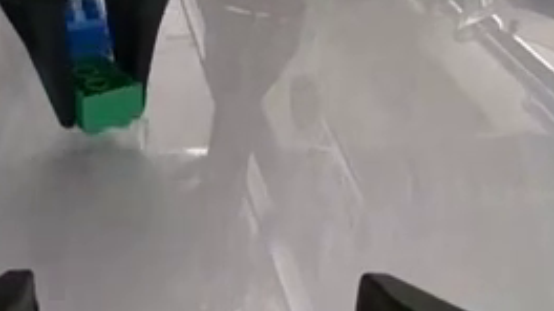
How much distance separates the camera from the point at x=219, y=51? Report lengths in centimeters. 43.8 centimeters
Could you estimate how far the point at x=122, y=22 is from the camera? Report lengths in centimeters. 32.6 centimeters
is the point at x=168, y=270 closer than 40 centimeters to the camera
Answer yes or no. yes
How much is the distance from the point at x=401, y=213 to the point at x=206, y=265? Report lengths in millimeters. 95 millimeters
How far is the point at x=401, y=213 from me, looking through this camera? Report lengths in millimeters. 327 millimeters
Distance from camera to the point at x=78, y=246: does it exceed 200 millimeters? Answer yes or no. yes
